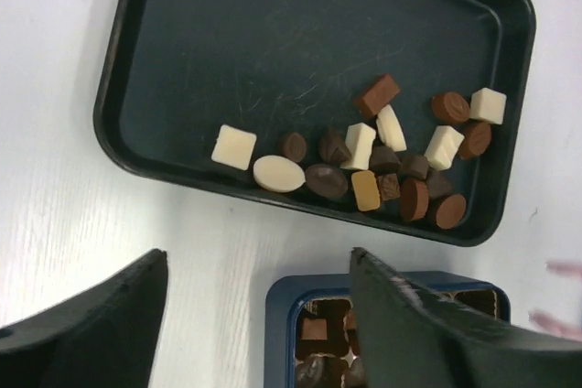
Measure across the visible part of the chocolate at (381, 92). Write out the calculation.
True span ≈ 3.8 cm
Endpoints: (359, 112), (394, 81)
Span in the image = √((394 − 359)² + (112 − 81)²) = 47 px
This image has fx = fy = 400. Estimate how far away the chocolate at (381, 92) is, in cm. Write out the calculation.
Distance from the camera = focal length × true span / span in the image = 400 × 3.8 / 47 = 32.3 cm
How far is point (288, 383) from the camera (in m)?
0.263
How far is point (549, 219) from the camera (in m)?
0.393
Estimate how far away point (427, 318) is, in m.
0.082
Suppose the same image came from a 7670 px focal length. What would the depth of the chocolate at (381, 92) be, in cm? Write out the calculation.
Distance from the camera = focal length × true span / span in the image = 7670 × 3.8 / 47 = 620.1 cm
